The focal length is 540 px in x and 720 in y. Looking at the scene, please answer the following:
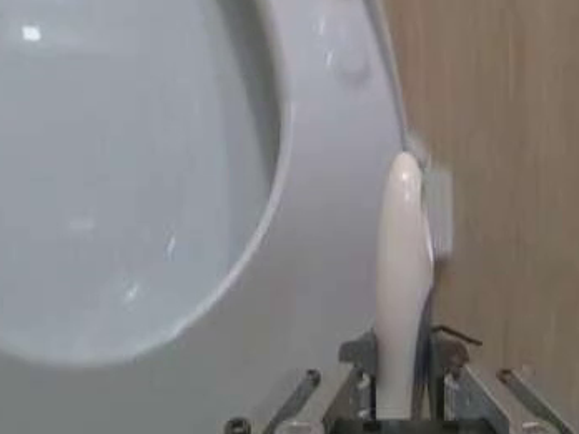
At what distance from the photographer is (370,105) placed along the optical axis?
34.6 cm

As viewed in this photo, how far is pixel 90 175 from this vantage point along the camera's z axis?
0.332 m

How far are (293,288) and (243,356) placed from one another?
0.133 feet

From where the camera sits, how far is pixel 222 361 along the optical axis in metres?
0.284

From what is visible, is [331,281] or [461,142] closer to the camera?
[331,281]

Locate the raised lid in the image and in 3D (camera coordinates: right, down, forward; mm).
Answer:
(62, 117), at (-128, -44, 331)

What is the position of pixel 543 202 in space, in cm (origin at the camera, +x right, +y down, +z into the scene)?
(28.5, -1.3, 57.5)

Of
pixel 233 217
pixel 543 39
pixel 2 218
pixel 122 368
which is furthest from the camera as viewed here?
pixel 543 39

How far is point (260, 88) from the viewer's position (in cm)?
35.9

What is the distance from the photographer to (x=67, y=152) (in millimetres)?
328

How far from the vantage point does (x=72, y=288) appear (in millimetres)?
309

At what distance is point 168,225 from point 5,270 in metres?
0.086

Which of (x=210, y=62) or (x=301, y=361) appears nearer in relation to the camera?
(x=301, y=361)

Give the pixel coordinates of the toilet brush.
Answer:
[401,250]

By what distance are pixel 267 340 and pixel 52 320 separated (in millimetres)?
107

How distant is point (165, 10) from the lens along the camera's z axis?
0.372 metres

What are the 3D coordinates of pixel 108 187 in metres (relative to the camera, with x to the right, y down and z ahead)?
(-0.104, -0.014, 0.335)

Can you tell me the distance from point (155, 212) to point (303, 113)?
0.329 feet

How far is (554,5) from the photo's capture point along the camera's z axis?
1.827 feet
